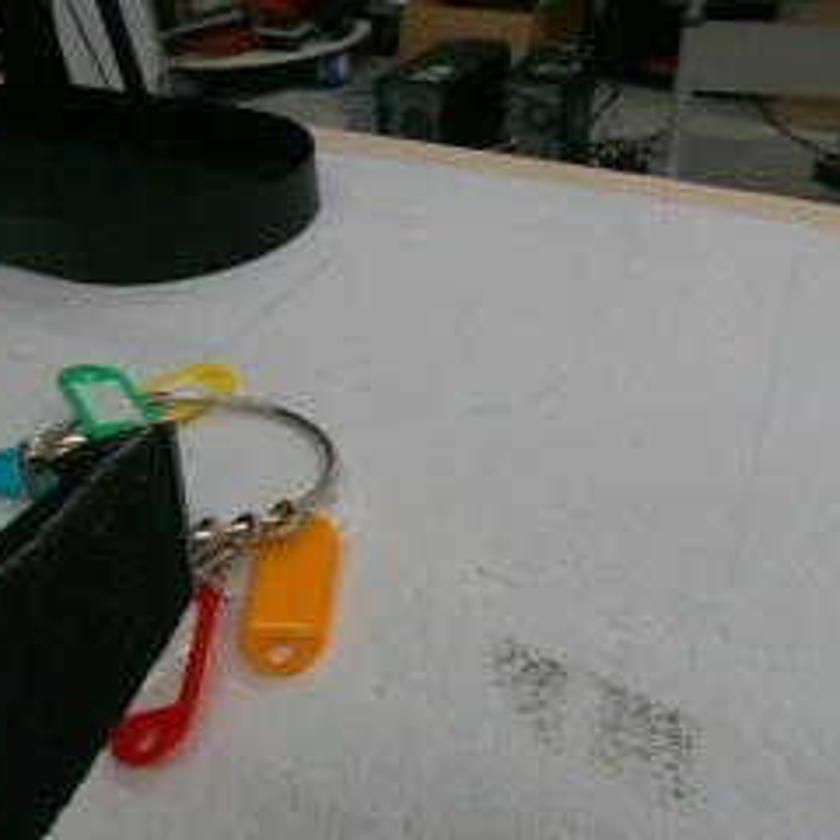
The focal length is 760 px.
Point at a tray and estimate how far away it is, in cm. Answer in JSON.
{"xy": [85, 183], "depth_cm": 42.8}
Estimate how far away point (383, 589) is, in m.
0.21
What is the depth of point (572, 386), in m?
0.28
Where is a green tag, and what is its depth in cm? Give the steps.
Location: (110, 411)
Opposite edges: (75, 415), (126, 385)
Apparent size = √((126 - 75)² + (415 - 385)²) = 59 px
Real size ≈ 2.0 cm
Depth = focal length · real size / apparent size = 760 · 2.0 / 59 = 25.8 cm
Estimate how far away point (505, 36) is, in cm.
255.9
